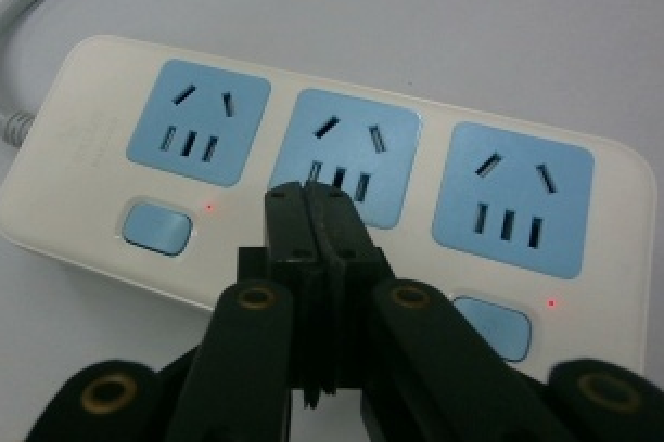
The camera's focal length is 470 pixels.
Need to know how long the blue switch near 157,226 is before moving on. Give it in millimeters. My estimate is 18 millimeters.
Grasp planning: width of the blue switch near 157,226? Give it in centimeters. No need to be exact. I'd say 1 centimeter.
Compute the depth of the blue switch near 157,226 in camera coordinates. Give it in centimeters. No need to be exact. 12 centimeters.
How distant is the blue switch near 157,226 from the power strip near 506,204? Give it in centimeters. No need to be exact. Looks like 9 centimeters.
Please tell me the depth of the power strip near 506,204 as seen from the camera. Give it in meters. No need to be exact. 0.11 meters or so.
